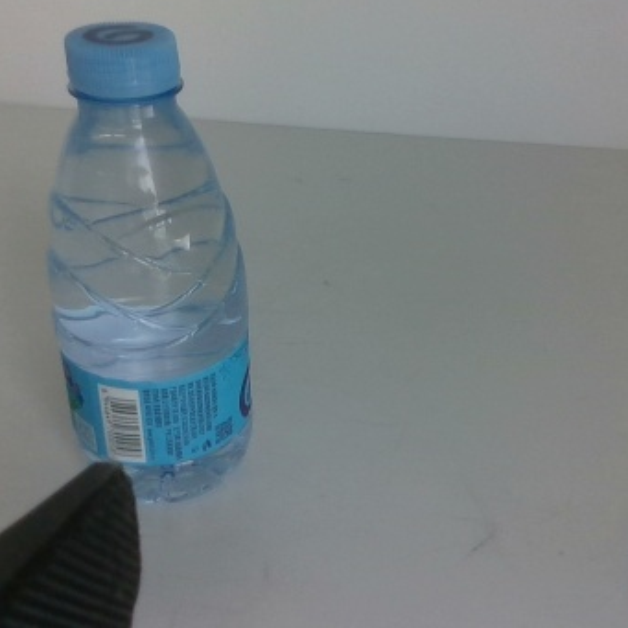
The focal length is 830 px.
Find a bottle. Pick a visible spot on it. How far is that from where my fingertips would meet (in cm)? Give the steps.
Where the fingertips would meet: at (389, 525), depth: about 11.9 cm
Bottle: at (142, 256), depth: about 25.2 cm
Forward = object depth - fingertip depth = 25.2 - 11.9 = 13.3 cm
Right of the fingertips: about -6.6 cm
Down from the fingertips: about -4.5 cm
Distance = sqrt(forward^2 + right^2 + down^2) = sqrt(13.3^2 + (-6.6)^2 + (-4.5)^2) = 15.5 cm
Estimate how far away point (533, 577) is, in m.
0.28
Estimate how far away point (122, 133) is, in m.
0.24
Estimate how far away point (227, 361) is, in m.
0.29
